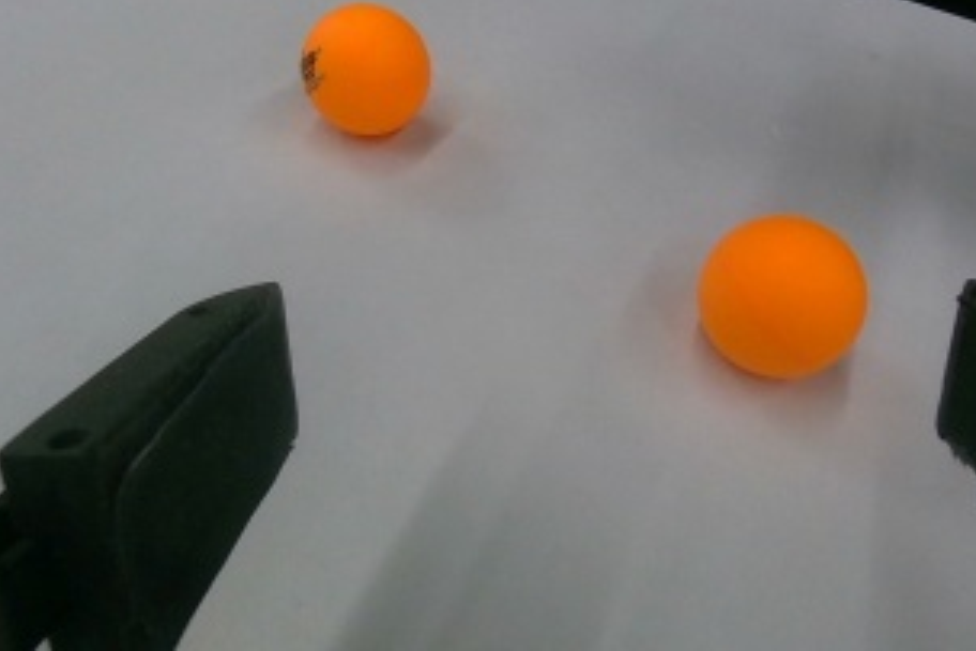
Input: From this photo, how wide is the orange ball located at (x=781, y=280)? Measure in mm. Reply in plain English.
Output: From the image, the width of the orange ball located at (x=781, y=280) is estimated at 37mm.
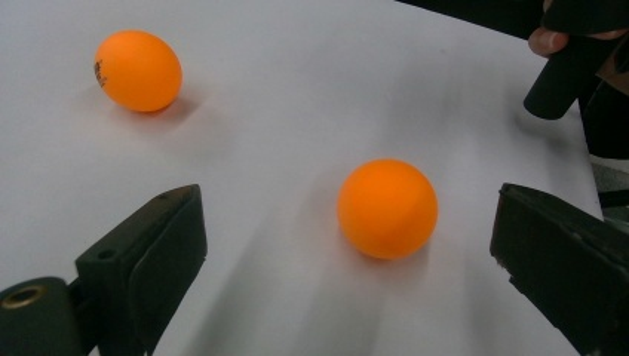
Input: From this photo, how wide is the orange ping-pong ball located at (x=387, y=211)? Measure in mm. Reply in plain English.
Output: From the image, the width of the orange ping-pong ball located at (x=387, y=211) is estimated at 37mm.
